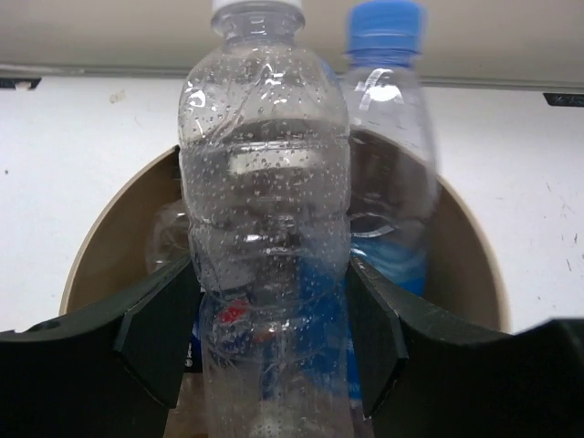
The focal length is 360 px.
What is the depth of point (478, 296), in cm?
16.3
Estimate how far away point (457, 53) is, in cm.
60.1
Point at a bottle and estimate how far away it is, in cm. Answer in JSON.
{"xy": [265, 119], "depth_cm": 11.8}
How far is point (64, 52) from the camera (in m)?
0.650
